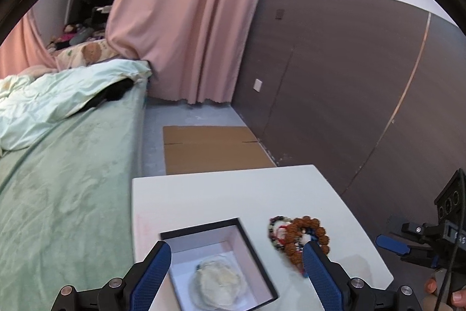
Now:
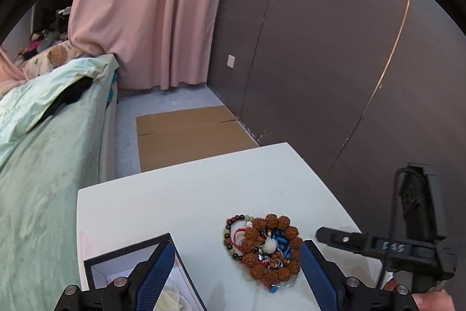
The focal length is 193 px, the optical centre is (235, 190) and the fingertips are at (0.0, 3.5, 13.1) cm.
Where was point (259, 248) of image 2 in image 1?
[297, 241]
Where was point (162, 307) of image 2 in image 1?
[222, 281]
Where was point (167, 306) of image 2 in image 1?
[225, 281]
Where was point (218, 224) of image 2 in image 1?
[261, 222]
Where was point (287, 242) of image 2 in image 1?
[316, 239]
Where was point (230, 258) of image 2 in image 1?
[273, 248]
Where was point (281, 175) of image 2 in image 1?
[309, 190]
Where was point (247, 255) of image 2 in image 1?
[289, 244]
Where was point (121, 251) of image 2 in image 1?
[192, 229]
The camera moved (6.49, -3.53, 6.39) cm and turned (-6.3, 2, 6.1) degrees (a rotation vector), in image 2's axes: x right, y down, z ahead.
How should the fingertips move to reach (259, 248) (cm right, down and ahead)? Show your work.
Match in image 1: (297, 241)
Lens distortion: small
Corrected for the turn = (297, 241) rotated by (6.3, -2, -6.1) degrees = (292, 212)
Parallax in y = 212 − 248 = -36 px
Pixels from centre = 212 − 190 = 22 px
Depth = (focal length × move down − pixels from centre × move ahead) ÷ parallax = (193 × (-3.53) − 22 × 6.39) ÷ (-36) = (-681.29 − 140.58) ÷ (-36) = -821.87 ÷ (-36) = 22.8 cm
Right of the camera ≈ 2.9 cm
Down from the camera ≈ 7.1 cm
Offset = (right, down, depth) − fingertips = (2.9, 7.1, 22.8) − (0.0, 3.5, 13.1) = (2.9, 3.6, 9.7) cm
Would the fingertips close on that exact spot? no
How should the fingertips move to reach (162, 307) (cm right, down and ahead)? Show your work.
Match in image 1: (222, 281)
Lens distortion: too large to triangulate
Depth by eye ≈ 16.7 cm
Right of the camera ≈ -7.7 cm
Down from the camera ≈ 12.4 cm
Offset = (right, down, depth) − fingertips = (-7.7, 12.4, 16.7) − (0.0, 3.5, 13.1) = (-7.7, 8.9, 3.6) cm
Would the fingertips close on that exact spot? no
